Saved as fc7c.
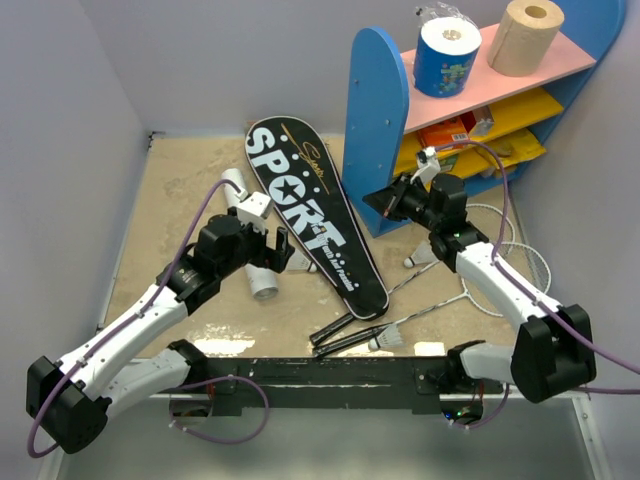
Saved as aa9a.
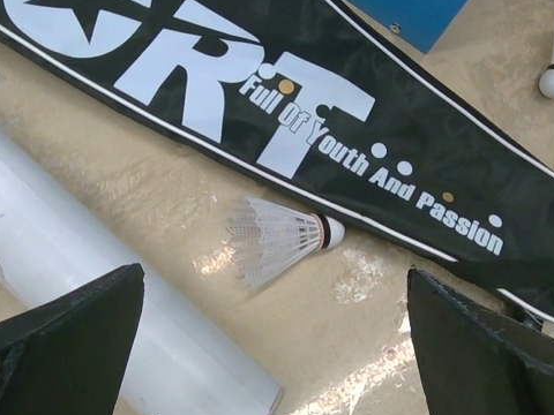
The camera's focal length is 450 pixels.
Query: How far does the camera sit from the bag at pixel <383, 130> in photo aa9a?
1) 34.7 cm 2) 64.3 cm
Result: 1
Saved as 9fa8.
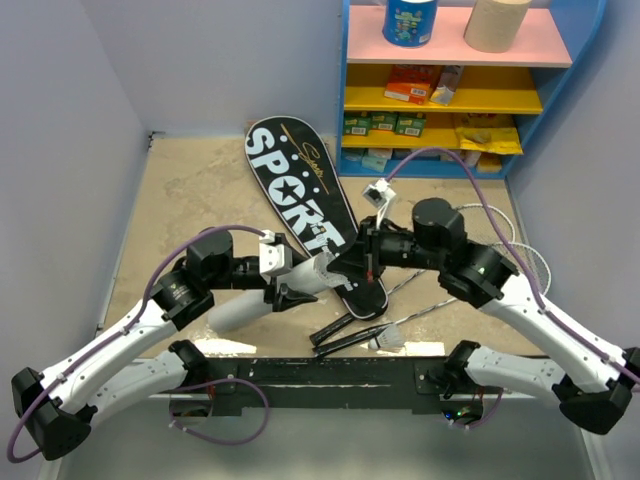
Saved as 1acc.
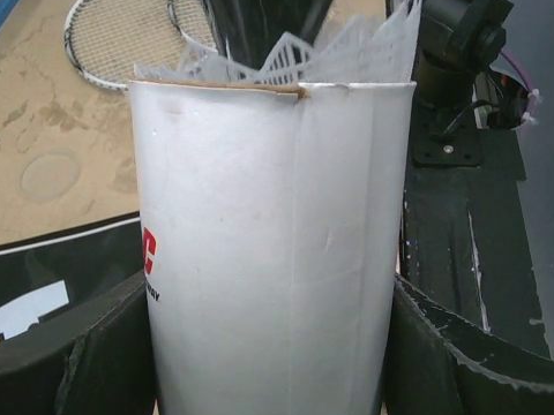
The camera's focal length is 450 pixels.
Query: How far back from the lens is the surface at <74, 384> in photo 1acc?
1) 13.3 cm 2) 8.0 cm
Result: 2
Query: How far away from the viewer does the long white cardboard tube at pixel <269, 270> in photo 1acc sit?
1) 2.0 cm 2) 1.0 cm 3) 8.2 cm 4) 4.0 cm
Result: 3
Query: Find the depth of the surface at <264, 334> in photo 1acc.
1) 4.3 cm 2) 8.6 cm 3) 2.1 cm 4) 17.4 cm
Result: 2
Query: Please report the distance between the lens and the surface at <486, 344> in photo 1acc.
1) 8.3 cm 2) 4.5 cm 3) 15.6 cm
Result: 1
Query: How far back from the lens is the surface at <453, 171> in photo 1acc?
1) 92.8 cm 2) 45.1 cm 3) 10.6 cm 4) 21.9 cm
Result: 2
